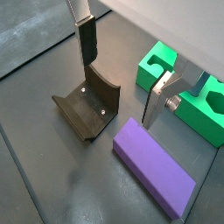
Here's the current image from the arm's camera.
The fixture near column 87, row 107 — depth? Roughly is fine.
34 centimeters.

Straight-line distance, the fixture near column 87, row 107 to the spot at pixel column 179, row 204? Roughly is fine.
24 centimeters.

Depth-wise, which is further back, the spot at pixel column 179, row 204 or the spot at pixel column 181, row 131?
The spot at pixel column 181, row 131.

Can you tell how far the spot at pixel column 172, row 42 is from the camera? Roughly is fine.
7 centimeters.

